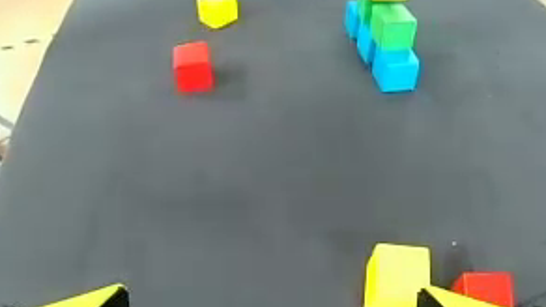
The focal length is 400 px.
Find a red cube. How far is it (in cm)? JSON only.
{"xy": [189, 58], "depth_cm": 31.3}
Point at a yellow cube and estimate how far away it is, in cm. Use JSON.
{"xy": [397, 268], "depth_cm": 19.3}
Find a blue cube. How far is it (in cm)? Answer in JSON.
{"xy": [397, 68], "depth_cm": 31.3}
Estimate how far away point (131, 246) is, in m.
0.23
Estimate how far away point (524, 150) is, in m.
0.28
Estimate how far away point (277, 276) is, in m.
0.22
